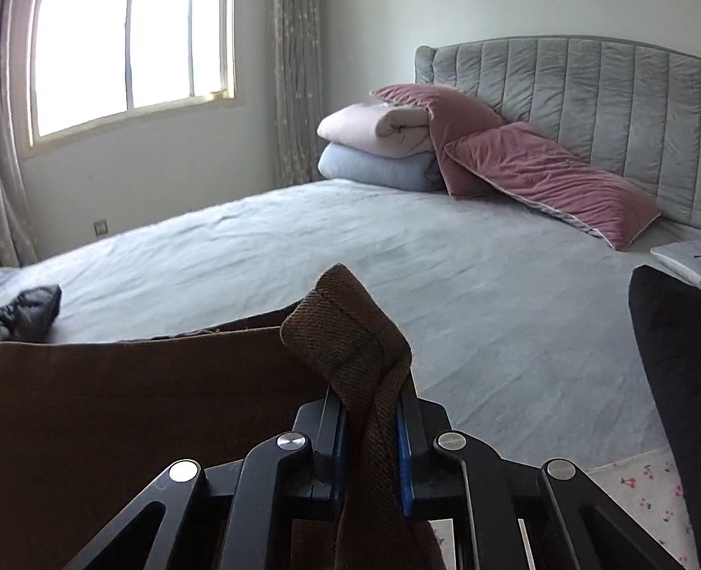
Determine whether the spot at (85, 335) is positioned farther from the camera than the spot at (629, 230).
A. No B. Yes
A
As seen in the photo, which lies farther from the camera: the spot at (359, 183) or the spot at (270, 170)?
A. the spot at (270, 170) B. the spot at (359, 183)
A
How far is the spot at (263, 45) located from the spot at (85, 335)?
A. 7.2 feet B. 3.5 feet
A
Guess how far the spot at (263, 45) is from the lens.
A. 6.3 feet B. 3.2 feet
A
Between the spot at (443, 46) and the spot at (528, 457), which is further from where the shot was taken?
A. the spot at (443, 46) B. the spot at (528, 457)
A
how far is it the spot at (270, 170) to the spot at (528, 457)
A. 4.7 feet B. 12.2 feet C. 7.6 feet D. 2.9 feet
C
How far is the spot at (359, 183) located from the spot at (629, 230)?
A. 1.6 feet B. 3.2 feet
B
